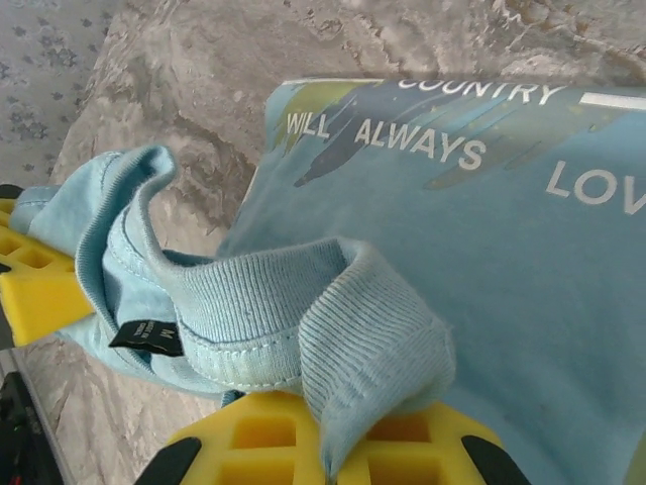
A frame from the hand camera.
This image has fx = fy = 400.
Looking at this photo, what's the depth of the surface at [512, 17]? 0.194 metres
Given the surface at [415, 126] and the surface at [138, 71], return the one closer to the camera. the surface at [415, 126]
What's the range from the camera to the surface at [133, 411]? 0.312 metres
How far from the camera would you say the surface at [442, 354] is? 0.067 metres
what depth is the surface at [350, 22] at 0.261 metres
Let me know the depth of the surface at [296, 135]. 0.236 metres
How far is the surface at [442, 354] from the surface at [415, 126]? 0.146 metres
